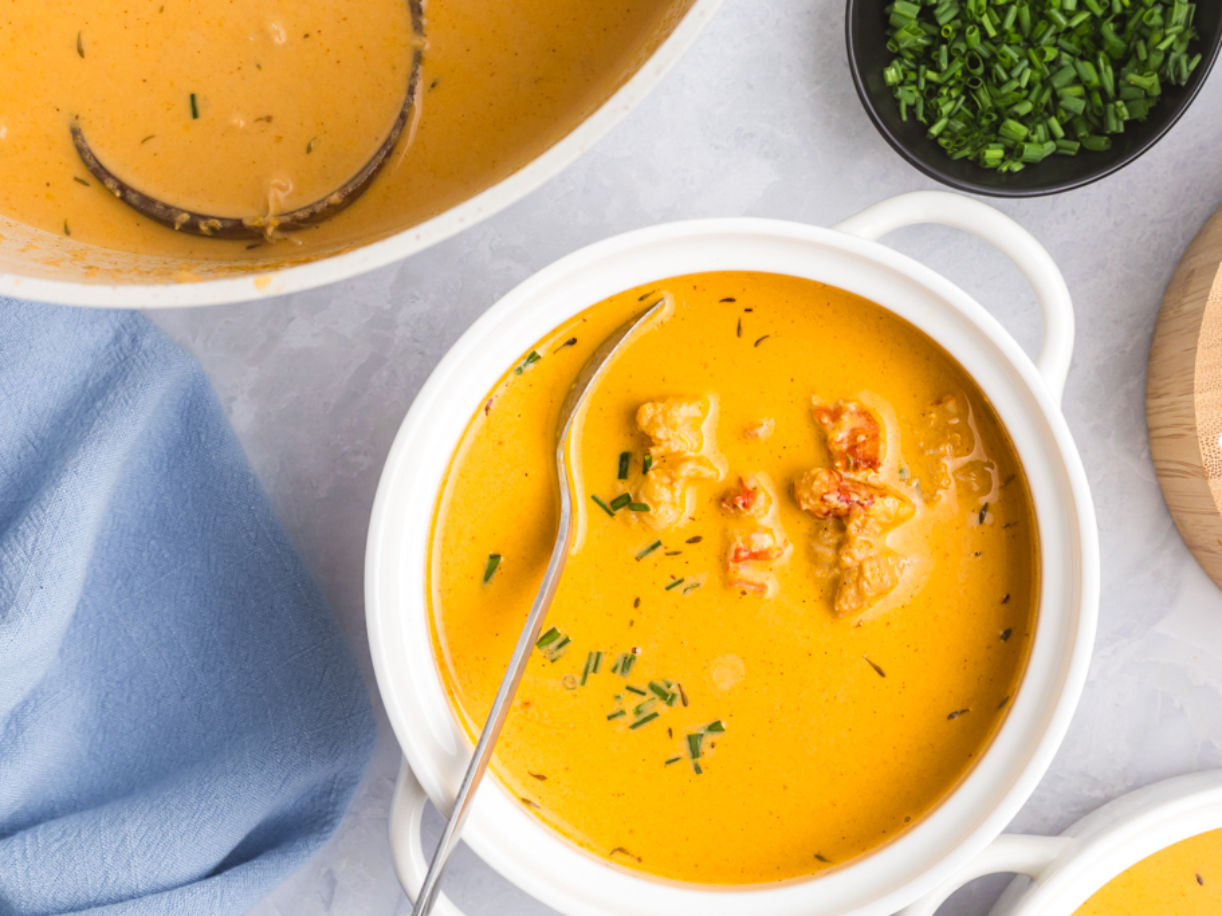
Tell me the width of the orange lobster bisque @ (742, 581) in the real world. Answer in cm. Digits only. 13.1
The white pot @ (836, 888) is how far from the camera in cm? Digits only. 29.6
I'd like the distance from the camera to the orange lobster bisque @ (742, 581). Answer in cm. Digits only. 28.7
